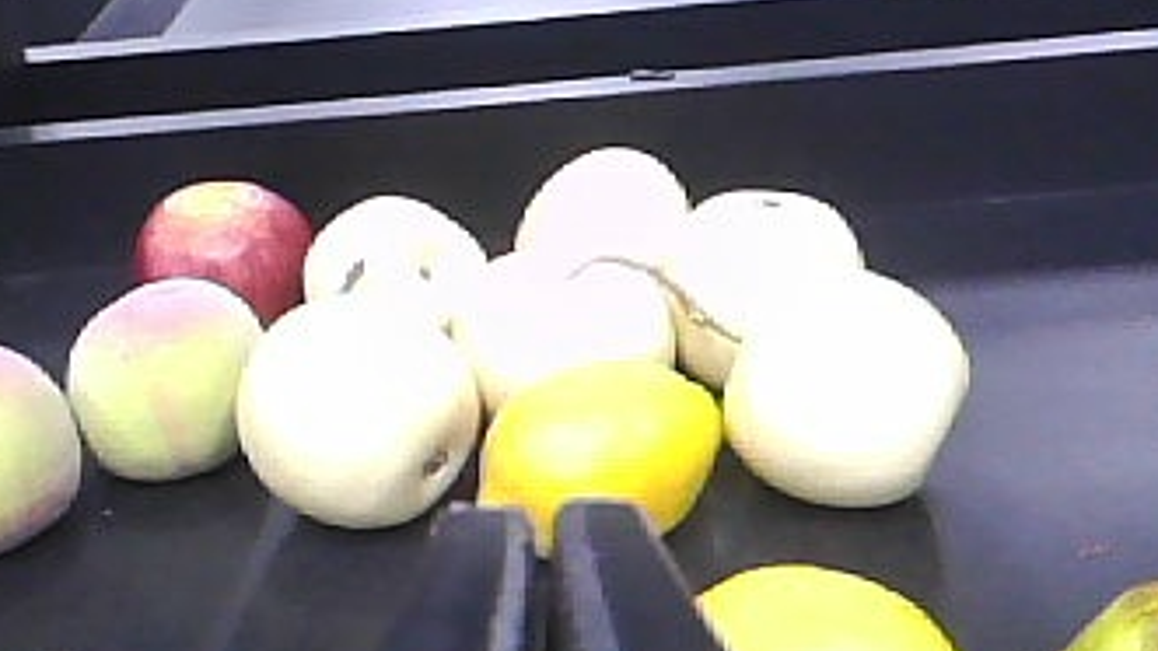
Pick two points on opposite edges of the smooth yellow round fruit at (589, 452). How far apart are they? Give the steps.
True span: about 8.3 cm
Opposite edges: (480, 466), (719, 437)
Span in the image = sqrt((719 - 480)^2 + (466 - 437)^2) = 241 px
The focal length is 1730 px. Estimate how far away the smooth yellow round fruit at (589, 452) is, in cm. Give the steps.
Depth = focal length * true span / span in the image = 1730 * 8.3 / 241 = 59.6 cm
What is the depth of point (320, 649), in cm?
57.0
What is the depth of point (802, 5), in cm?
90.8
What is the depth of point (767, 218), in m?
0.671
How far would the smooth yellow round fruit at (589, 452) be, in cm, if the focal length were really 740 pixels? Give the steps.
Depth = focal length * true span / span in the image = 740 * 8.3 / 241 = 25.5 cm
